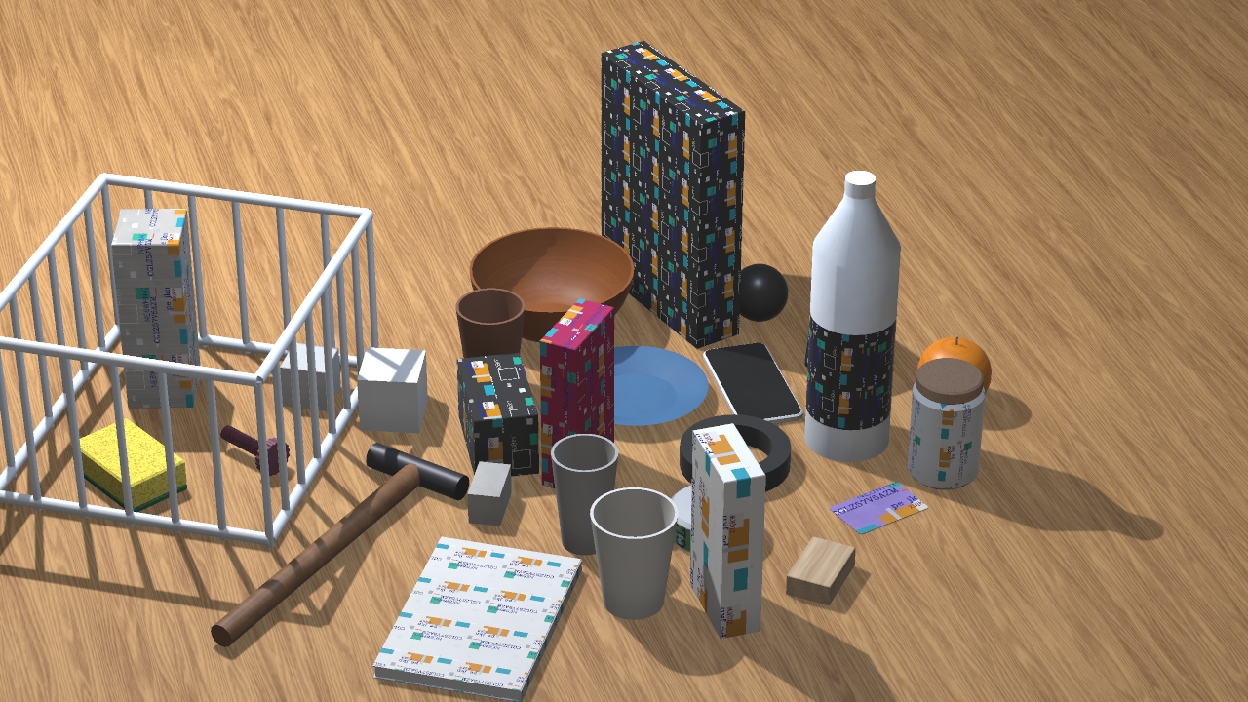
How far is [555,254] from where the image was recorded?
11.021ft

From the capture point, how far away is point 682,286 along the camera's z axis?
10.686 feet

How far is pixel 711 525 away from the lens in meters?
2.807

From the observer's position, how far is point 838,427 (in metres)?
3.069

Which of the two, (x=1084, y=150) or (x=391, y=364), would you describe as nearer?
(x=391, y=364)

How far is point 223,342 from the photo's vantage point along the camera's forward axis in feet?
10.691

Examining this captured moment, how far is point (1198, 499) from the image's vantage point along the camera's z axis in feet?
9.960

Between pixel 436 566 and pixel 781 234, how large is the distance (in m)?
0.758

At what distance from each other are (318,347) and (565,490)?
1.325 ft

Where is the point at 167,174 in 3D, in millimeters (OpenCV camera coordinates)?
(-548, -212, 3596)

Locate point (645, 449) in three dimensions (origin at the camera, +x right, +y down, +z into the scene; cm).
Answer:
(2.3, 10.3, 310.8)

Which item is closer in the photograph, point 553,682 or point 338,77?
point 553,682

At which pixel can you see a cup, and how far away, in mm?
(634,549), 2808 mm

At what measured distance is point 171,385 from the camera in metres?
3.155

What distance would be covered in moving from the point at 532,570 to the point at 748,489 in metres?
0.267

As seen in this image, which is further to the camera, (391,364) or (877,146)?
(877,146)

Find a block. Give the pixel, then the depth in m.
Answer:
(392, 390), 3.106 m

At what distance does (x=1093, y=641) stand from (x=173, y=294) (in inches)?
39.44

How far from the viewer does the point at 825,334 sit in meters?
3.020
